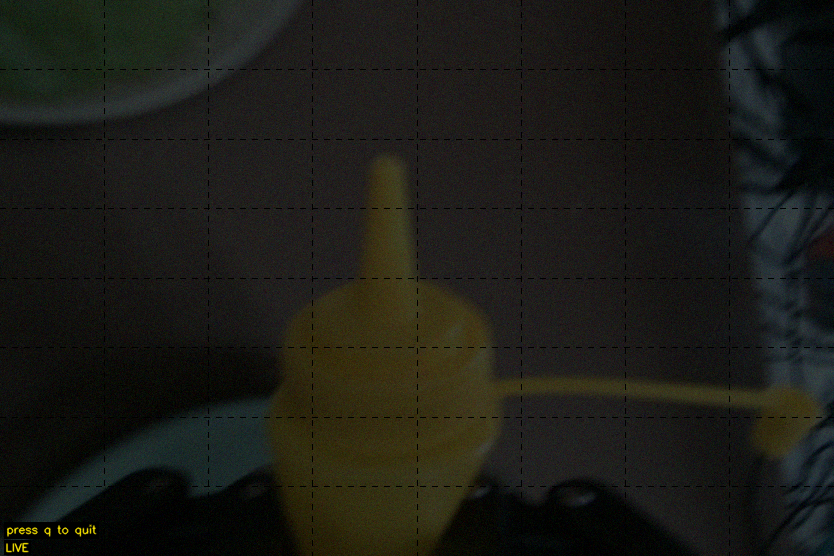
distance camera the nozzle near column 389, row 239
3.9 inches
